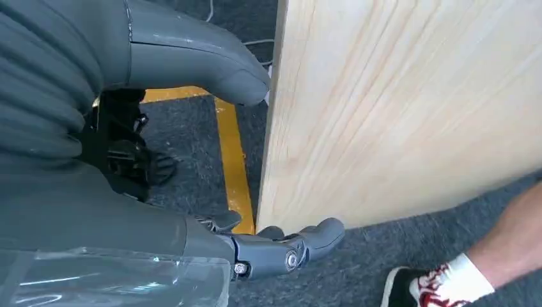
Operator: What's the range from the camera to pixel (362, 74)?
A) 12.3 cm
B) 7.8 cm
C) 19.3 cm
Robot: C
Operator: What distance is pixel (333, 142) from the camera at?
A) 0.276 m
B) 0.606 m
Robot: A
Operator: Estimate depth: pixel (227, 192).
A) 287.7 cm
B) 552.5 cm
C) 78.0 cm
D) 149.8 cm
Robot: C
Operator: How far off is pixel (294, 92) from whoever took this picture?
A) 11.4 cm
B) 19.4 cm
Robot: B
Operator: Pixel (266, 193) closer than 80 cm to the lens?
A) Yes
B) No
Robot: A
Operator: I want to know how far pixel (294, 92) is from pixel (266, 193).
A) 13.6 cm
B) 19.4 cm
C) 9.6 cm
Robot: B
